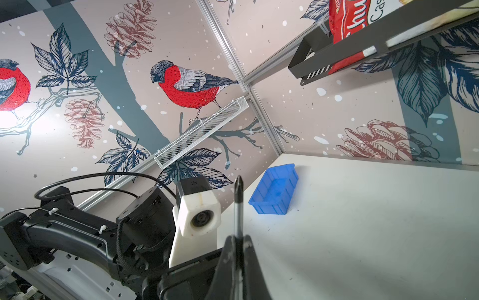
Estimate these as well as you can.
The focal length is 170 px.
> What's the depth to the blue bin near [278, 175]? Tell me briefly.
The depth is 72.5 cm.
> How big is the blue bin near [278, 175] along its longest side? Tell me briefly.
close to 20.3 cm
